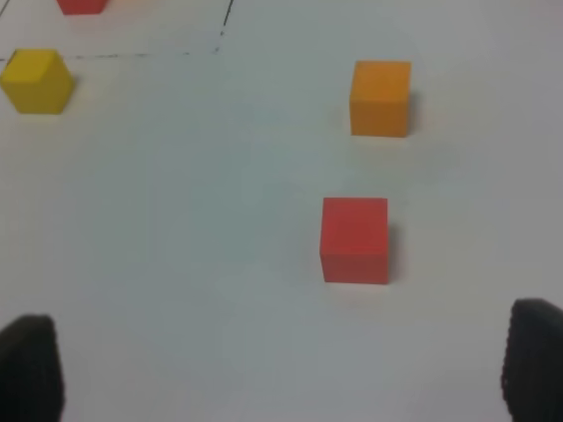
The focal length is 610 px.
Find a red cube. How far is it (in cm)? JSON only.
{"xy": [354, 238], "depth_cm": 36.6}
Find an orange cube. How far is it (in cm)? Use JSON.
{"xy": [381, 97], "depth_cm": 42.9}
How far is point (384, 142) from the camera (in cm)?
45.7
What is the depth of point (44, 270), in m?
0.43
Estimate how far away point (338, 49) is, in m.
0.53
